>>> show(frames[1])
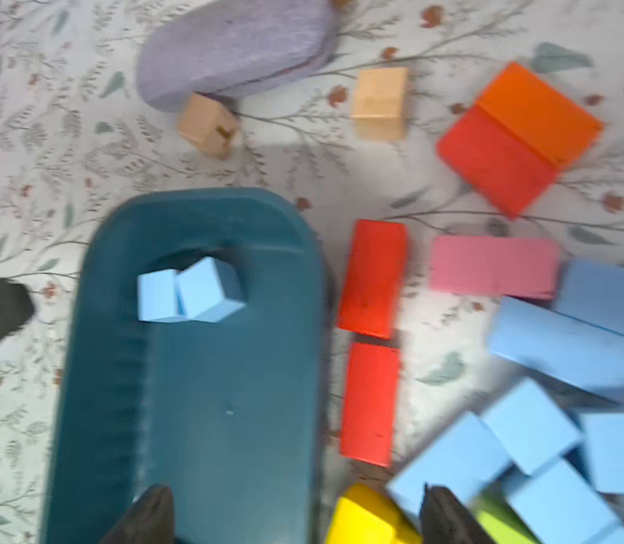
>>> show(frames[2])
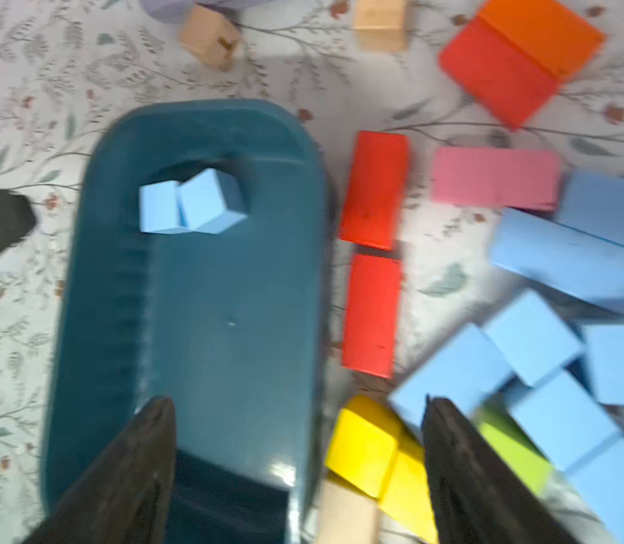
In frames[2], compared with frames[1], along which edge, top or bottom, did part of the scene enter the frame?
bottom
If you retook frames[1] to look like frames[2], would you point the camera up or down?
down
